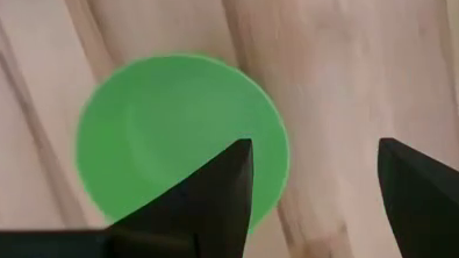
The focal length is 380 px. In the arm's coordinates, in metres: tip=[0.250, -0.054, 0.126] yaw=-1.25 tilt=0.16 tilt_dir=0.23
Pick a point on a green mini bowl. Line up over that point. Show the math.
Green mini bowl: at (171, 130)
Going straight down, the gripper lands at: (297, 80)
Gap right in the picture ≈ -0.084 m
Gap up in the picture ≈ -0.032 m
Picture right, in the arm's axes = (cos(yaw), sin(yaw)) = (cos(-1.25), sin(-1.25)) = (0.315, -0.949)
Picture up, in the arm's axes = (-sin(yaw), cos(yaw)) = (0.949, 0.315)
Move = gap right · picture right + gap up · picture up = -0.084 · (0.315, -0.949) + (-0.032) · (0.949, 0.315) = (-0.057, 0.070) m
Target = tip + move = (0.250, -0.054) + (-0.057, 0.070) = (0.193, 0.016) m
Distance to move = √((-0.057)² + 0.070²) = 0.090 m
Lined up to begin with (within 0.02 m)? 0.090 ≥ 0.02, so no
